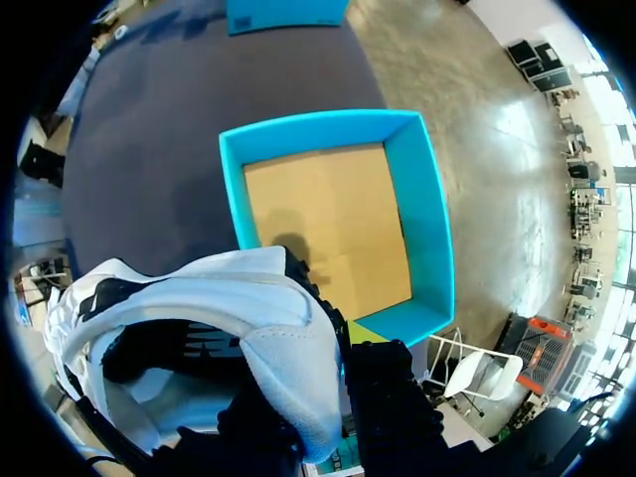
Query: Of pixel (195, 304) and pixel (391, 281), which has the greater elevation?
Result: pixel (195, 304)
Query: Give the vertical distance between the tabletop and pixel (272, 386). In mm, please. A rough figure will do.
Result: about 327 mm
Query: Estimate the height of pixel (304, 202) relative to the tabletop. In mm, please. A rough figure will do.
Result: about 0 mm
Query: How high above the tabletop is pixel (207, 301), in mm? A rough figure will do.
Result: about 299 mm
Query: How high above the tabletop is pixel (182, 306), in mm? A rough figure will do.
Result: about 299 mm
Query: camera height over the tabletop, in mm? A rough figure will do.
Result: about 384 mm
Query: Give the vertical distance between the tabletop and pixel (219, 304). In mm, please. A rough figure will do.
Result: about 301 mm
